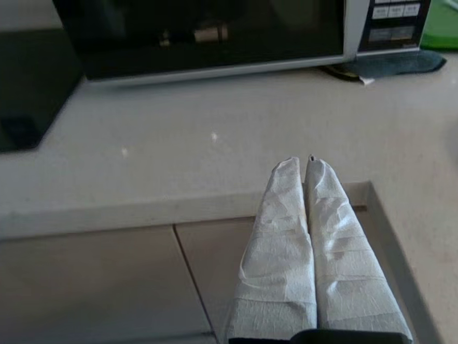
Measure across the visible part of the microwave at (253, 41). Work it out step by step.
Actual size ~ 46.9 cm
Endpoints: (70, 41), (419, 41)
Size in the image = 419 - 70 = 349 px
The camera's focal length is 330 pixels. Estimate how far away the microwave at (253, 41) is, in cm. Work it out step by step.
Distance = focal length * actual size / size in the image = 330 * 46.9 / 349 = 44.3 cm
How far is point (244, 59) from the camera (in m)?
0.46
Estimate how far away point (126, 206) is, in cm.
33.4
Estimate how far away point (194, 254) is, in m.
0.40
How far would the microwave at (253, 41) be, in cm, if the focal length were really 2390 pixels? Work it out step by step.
Distance = focal length * actual size / size in the image = 2390 * 46.9 / 349 = 321.2 cm
